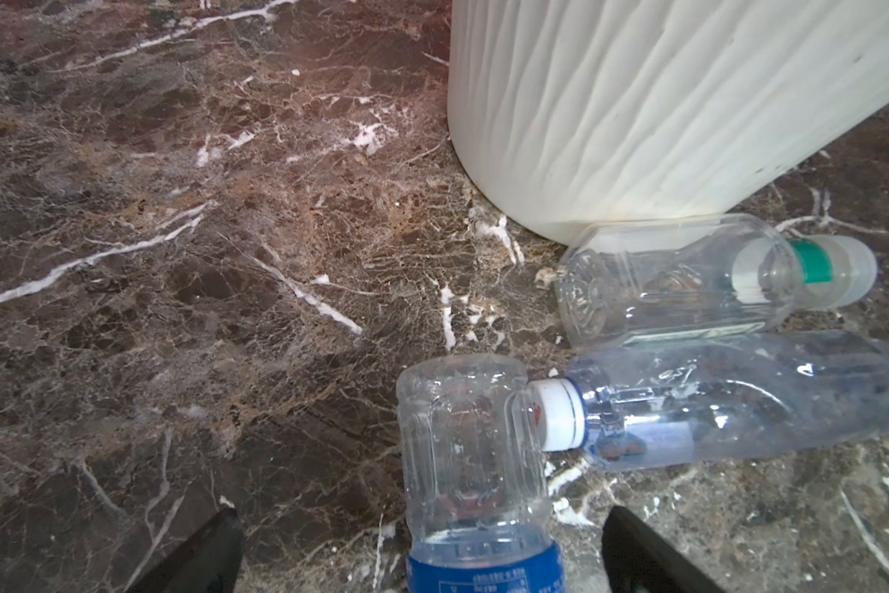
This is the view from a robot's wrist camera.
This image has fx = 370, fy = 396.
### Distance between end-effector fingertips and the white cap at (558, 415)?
9.9 centimeters.

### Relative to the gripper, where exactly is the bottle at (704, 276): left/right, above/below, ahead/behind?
14.2 centimeters to the right, 2.3 centimeters up, 10.5 centimeters forward.

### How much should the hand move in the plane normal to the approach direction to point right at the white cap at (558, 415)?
6.6 centimeters to the right, 2.6 centimeters down.

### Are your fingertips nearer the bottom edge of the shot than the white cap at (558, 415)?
Yes.

